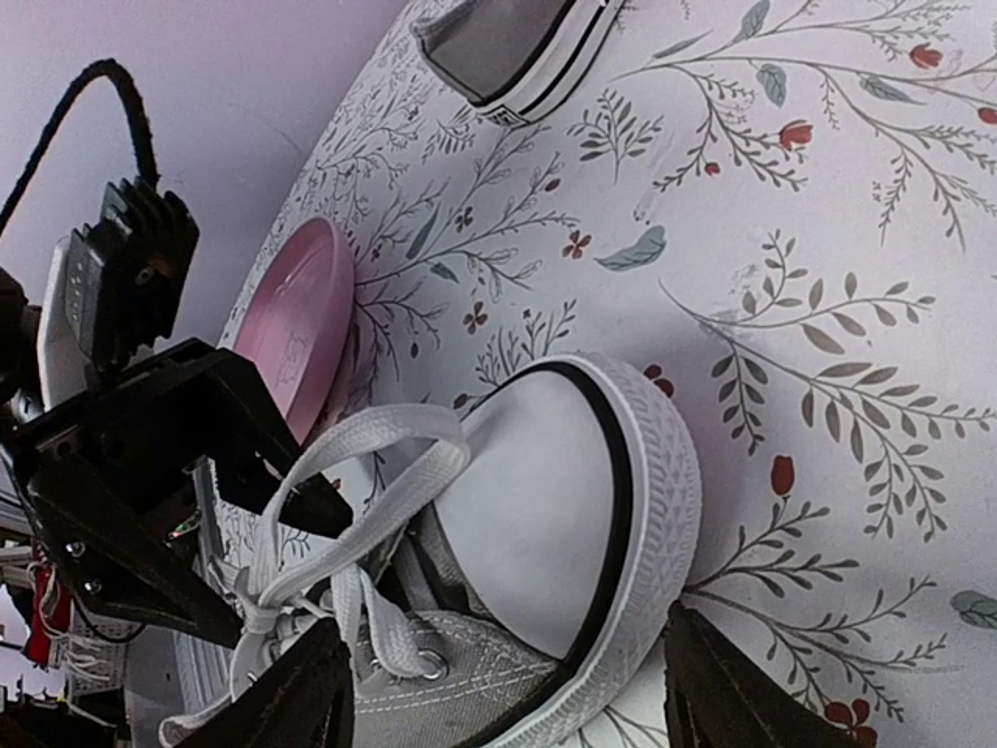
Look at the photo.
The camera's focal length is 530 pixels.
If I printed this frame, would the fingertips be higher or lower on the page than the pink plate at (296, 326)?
The fingertips are lower in the frame.
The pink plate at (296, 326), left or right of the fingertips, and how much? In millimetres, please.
For the pink plate at (296, 326): 149 millimetres left.
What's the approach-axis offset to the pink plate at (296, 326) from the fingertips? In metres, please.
It's 0.286 metres.
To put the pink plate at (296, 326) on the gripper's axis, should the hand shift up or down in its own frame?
Shift down.
